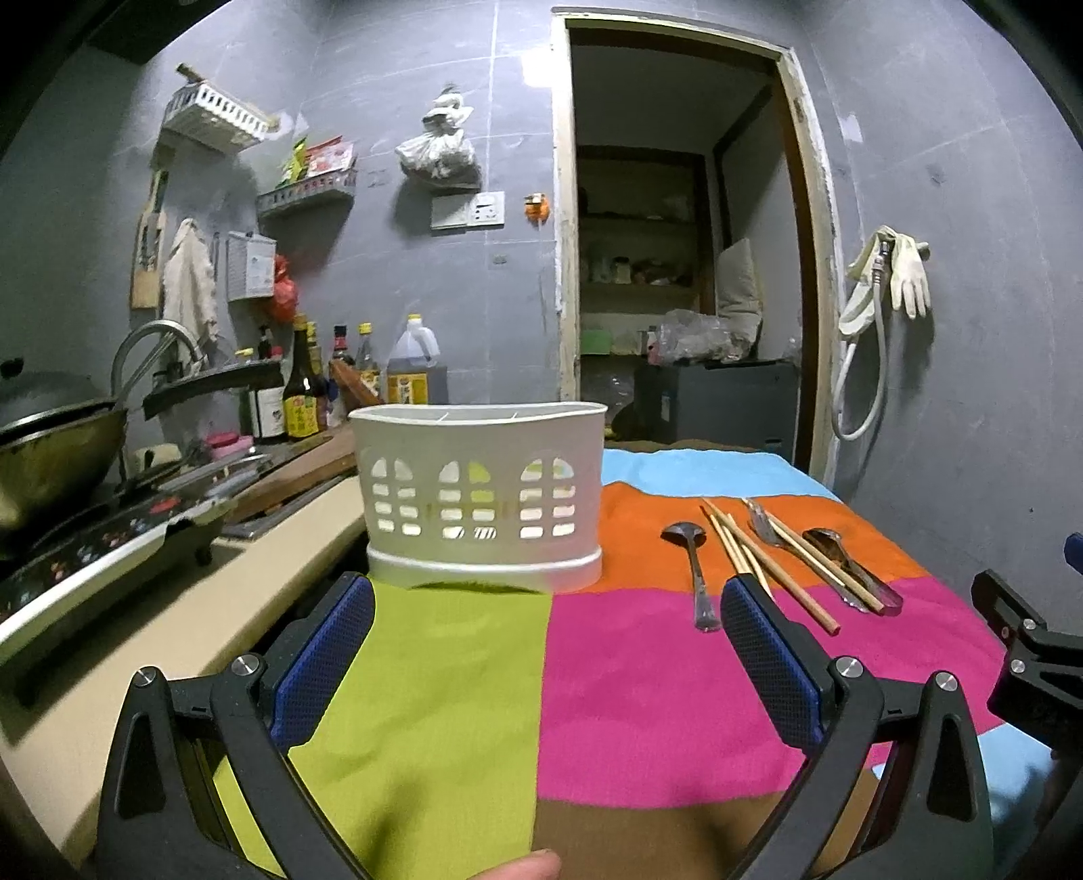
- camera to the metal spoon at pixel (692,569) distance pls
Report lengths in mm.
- 302 mm from the camera.
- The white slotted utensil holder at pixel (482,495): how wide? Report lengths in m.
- I'd say 0.18 m.
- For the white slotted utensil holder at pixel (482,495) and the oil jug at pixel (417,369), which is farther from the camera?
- The oil jug, I'd say.
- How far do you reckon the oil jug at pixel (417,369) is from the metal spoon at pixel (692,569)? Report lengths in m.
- I'd say 0.71 m.
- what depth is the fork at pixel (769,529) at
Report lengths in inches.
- Close to 14 in.
